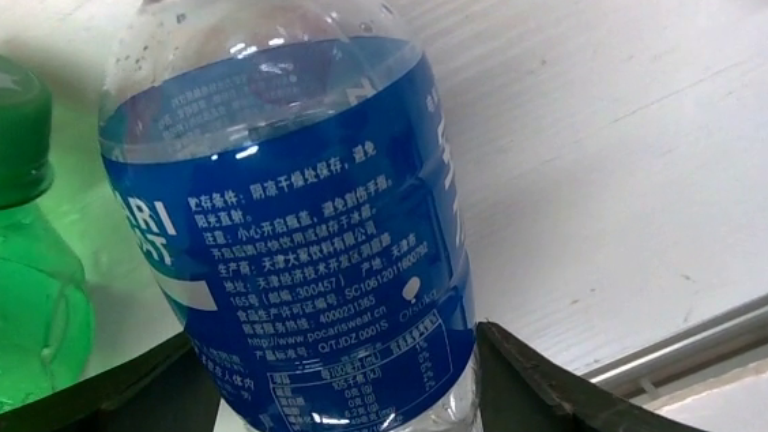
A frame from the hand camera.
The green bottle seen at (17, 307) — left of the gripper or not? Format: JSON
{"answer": true}
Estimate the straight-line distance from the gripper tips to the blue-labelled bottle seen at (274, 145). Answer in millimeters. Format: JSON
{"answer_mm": 80}
